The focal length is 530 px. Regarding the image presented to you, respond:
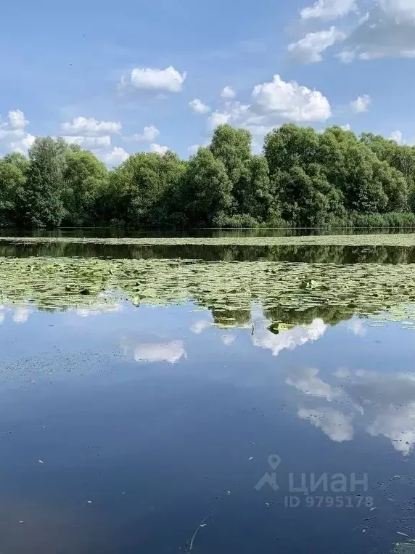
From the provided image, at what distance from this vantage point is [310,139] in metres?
59.7

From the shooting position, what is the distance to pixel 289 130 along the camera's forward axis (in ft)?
200

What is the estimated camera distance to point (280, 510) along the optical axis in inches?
145

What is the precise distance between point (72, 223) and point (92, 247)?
135ft

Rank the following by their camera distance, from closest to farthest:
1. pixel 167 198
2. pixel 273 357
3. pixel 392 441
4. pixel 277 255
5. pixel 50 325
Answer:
pixel 392 441 → pixel 273 357 → pixel 50 325 → pixel 277 255 → pixel 167 198

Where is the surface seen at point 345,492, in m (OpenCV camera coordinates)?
(1.00, 1.56, 3.86)

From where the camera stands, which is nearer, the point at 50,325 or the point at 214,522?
the point at 214,522

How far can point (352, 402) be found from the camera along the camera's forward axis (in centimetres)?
552

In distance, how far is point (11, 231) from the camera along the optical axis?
167 ft

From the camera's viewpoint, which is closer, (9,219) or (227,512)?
(227,512)

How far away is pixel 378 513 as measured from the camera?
3.60 meters

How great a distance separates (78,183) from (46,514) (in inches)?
2758

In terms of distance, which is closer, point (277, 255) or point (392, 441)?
point (392, 441)

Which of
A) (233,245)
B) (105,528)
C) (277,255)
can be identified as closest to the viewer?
(105,528)

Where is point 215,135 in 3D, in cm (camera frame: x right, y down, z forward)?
(88, -1491, 5620)

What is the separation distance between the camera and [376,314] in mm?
9632

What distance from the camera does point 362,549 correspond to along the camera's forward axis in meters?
3.24

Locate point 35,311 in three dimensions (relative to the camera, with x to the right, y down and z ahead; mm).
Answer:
(-3284, 663, 10164)

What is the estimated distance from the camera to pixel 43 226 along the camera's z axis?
61910mm

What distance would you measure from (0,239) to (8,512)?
3465cm

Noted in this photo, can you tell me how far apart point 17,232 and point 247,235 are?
909 inches

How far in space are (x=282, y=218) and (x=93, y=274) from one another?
43.2 metres

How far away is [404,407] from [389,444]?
94 centimetres
